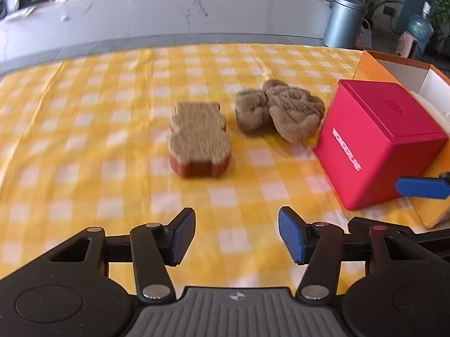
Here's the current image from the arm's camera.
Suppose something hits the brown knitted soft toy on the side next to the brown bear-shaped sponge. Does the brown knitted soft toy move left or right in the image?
right
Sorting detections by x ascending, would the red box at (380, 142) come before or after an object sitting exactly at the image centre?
after
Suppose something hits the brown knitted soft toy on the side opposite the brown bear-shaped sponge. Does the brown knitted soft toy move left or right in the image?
left
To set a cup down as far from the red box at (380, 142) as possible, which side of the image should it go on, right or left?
left
